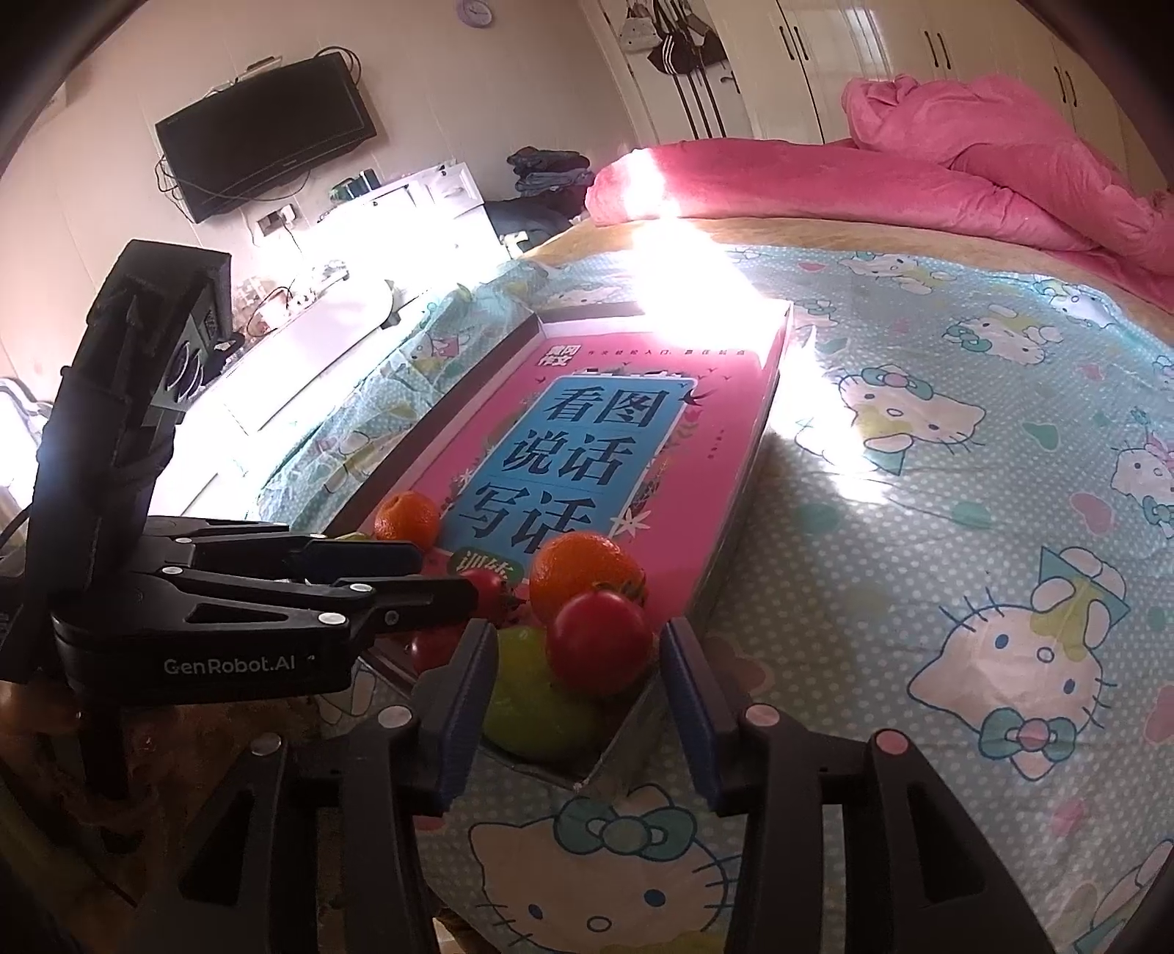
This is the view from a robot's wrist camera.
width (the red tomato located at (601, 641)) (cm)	2.9
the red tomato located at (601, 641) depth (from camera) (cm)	12.0
